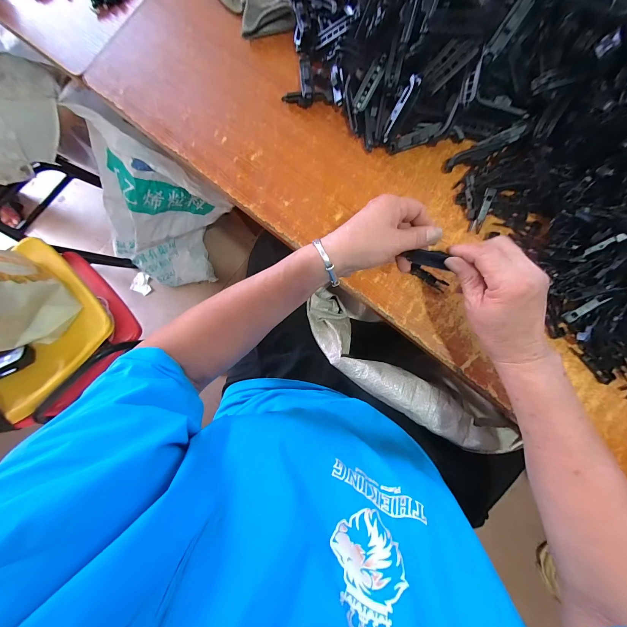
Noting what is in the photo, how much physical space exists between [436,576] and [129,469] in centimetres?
22.5

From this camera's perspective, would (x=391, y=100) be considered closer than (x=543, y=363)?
No

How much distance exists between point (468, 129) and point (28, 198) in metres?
1.638

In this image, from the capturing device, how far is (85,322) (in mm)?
642

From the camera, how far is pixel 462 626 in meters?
0.181

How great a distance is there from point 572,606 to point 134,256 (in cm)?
126.7

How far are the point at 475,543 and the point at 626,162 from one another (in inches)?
16.43

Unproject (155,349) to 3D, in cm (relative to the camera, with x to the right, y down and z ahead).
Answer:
(-15.5, 3.5, 27.3)

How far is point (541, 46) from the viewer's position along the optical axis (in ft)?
1.035

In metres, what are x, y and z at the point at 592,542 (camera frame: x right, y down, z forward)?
(0.227, 0.187, 0.228)

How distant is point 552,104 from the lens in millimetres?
327

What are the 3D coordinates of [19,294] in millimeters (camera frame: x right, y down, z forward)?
(-564, -36, 536)

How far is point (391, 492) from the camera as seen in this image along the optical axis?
258mm

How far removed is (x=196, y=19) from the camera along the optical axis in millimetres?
453

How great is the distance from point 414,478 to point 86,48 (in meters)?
0.815

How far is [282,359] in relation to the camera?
1.549 feet

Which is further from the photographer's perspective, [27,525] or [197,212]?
[197,212]

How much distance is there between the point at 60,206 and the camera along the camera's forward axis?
114.5 centimetres

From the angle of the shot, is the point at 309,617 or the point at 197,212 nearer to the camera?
the point at 309,617

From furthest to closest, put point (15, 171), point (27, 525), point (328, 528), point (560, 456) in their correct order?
point (15, 171) > point (560, 456) > point (328, 528) > point (27, 525)

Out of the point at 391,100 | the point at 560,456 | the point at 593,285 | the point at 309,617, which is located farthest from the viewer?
the point at 391,100

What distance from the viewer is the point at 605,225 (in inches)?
12.43

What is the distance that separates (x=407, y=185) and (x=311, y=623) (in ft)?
1.461
